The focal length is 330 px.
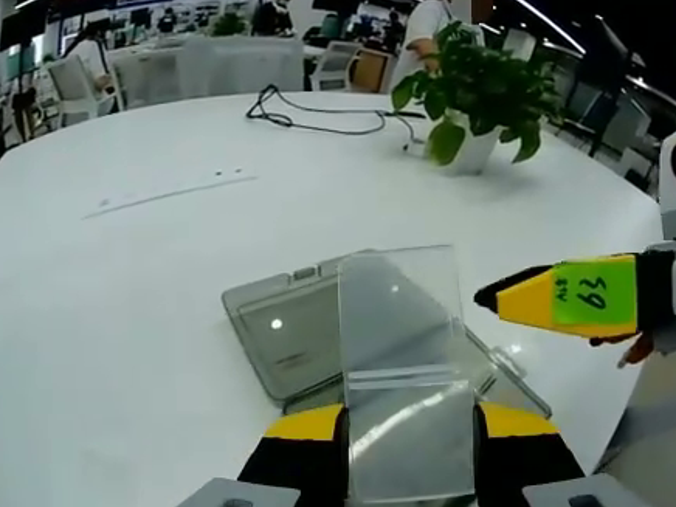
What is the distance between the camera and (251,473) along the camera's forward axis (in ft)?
0.22

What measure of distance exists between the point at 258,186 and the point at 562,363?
464 mm

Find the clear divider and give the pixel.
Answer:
[400,358]

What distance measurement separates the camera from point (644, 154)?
3.02 metres

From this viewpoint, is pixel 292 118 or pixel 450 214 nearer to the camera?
pixel 450 214

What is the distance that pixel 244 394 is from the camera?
22.9 cm

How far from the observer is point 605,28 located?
1084mm

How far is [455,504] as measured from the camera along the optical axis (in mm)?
168

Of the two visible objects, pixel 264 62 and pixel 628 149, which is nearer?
pixel 264 62

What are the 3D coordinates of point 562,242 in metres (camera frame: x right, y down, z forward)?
(0.391, -0.022, 0.480)

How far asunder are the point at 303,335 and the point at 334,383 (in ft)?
0.18

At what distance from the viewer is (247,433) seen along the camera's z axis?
8.07 inches

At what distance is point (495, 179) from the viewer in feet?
2.15

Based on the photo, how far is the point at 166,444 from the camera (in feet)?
0.61

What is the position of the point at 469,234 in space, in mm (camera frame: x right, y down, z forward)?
(189, -28, 448)

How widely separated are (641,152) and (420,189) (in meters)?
5.05

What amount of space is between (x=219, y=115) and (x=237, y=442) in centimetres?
76.1

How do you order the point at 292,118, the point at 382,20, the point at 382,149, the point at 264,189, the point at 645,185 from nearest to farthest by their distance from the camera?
the point at 264,189 < the point at 382,149 < the point at 292,118 < the point at 645,185 < the point at 382,20
